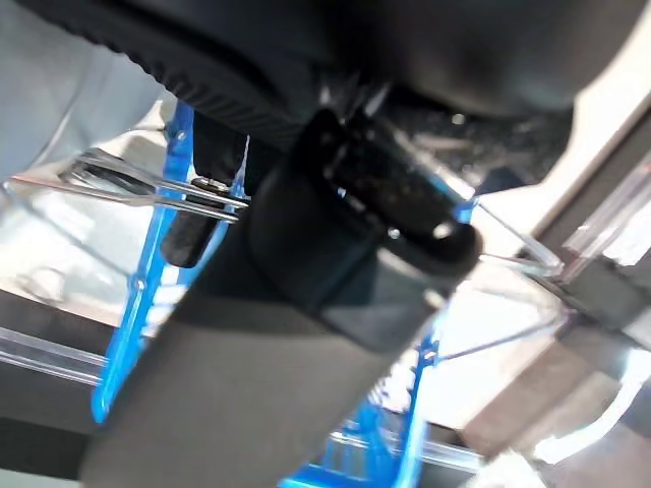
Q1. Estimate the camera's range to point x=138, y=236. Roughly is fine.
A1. 494mm

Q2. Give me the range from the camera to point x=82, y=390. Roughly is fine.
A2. 495mm

